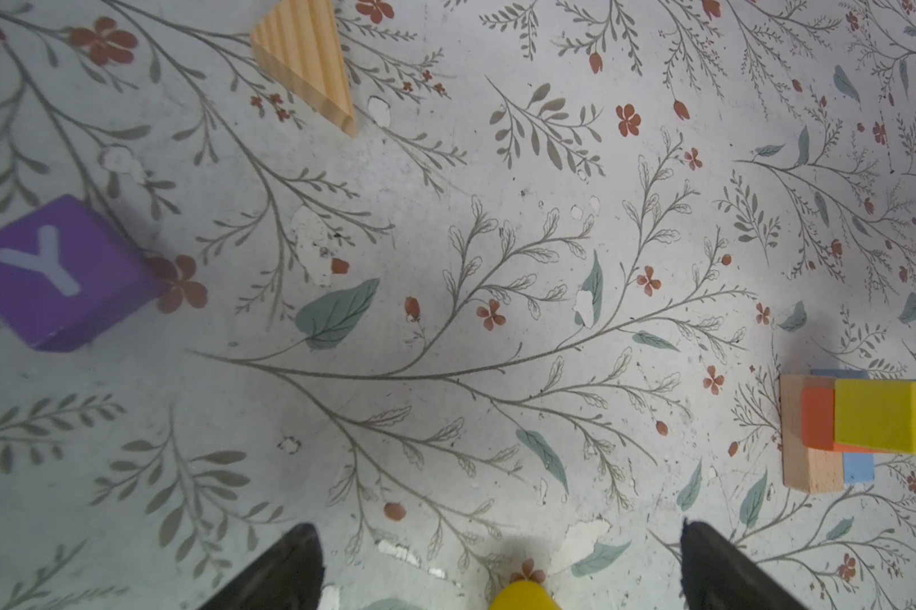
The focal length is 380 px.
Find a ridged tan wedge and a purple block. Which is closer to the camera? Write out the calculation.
Ridged tan wedge: at (305, 55), depth ≈ 13.3 cm
Purple block: at (64, 273), depth ≈ 10.5 cm
Depths: 10.5 < 13.3
Closer: purple block
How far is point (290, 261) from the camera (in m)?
0.14
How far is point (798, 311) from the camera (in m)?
0.23
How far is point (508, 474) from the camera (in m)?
0.16
